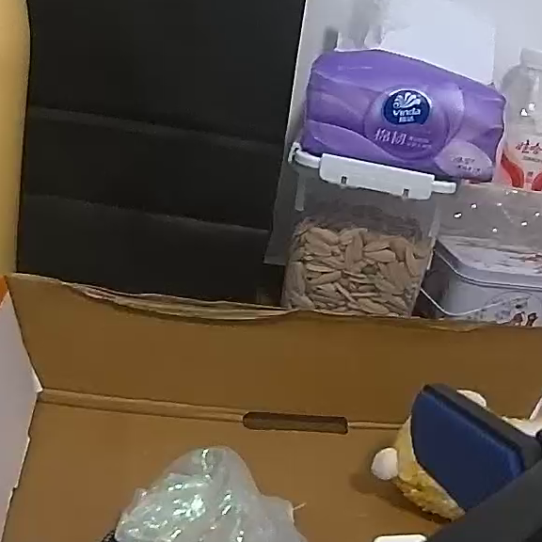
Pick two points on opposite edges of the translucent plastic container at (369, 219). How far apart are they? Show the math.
Actual size ≈ 10.1 cm
Edge pixels: (294, 227), (431, 256)
Size in pixels = √((431 - 294)² + (256 - 227)²) = 140 px
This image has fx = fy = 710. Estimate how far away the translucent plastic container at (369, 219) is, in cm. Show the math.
Distance from the camera = focal length · actual size / size in pixels = 710 · 10.1 / 140 = 51.2 cm
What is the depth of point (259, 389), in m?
0.37
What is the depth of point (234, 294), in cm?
51.1
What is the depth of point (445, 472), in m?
0.12
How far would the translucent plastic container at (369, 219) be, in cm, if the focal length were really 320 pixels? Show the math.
Distance from the camera = focal length · actual size / size in pixels = 320 · 10.1 / 140 = 23.1 cm
